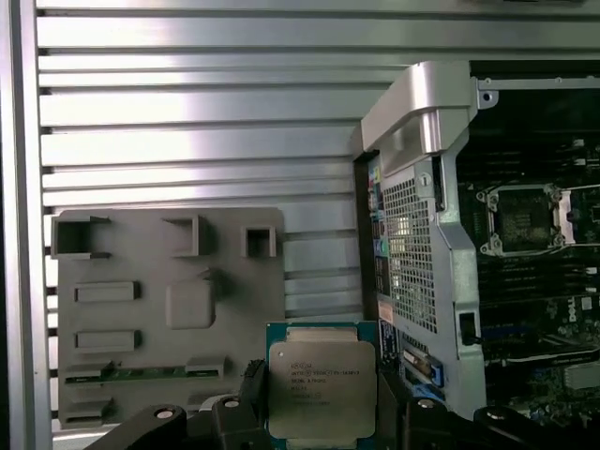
(1) Which object has the greater depth, the computer case located at (413, 122) or point (314, 357)?
Solution: computer case located at (413, 122)
(2) Is point (425, 423) nearer than 70 mm to the camera or not? Reply YES or NO.
Solution: NO.
(3) What's the camera depth reading for point (331, 118)? (Unit: mm) Leave out the unit.
Solution: 395
(4) What is the distance between the camera and point (82, 94)? (Unit: mm) Leave out the unit.
Solution: 370
